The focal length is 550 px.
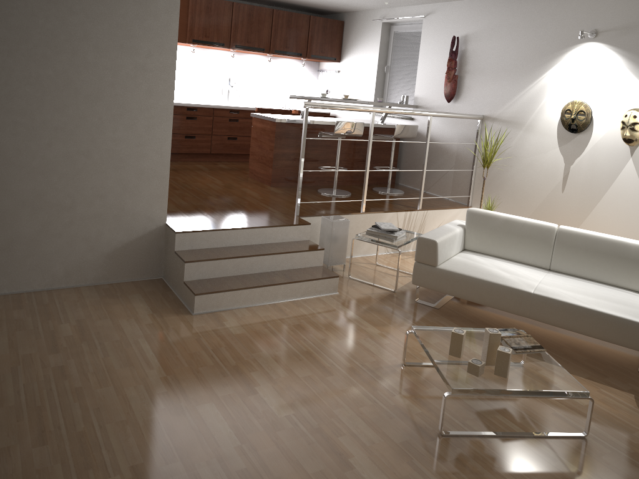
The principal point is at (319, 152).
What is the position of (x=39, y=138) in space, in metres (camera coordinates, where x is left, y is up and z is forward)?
(1.95, 0.09, 3.79)

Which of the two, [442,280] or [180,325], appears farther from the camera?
[442,280]

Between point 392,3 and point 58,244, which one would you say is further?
point 392,3

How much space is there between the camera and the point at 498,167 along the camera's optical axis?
5.92 m

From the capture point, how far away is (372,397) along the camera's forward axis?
9.77 ft

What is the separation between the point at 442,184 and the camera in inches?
261

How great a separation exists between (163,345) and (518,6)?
473cm

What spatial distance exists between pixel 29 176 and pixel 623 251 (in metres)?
4.30

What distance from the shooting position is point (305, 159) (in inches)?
255

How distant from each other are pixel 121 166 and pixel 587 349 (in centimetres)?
362

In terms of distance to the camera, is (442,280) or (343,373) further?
(442,280)

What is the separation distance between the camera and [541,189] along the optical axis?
547 cm

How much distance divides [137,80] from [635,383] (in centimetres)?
393

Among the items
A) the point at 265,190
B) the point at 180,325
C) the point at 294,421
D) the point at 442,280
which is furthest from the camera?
the point at 265,190

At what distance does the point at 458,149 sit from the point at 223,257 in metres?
3.38

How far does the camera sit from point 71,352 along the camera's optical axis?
315 centimetres

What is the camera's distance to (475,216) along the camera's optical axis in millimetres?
4638

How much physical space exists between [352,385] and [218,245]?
172 cm

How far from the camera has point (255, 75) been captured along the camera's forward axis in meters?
8.48

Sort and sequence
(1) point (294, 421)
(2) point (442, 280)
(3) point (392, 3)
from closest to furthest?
(1) point (294, 421), (2) point (442, 280), (3) point (392, 3)

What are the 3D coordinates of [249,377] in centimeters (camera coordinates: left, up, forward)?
(39, -126, 307)

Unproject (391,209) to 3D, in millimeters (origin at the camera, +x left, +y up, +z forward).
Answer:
(-751, -596, 5693)

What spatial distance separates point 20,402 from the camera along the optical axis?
2647mm
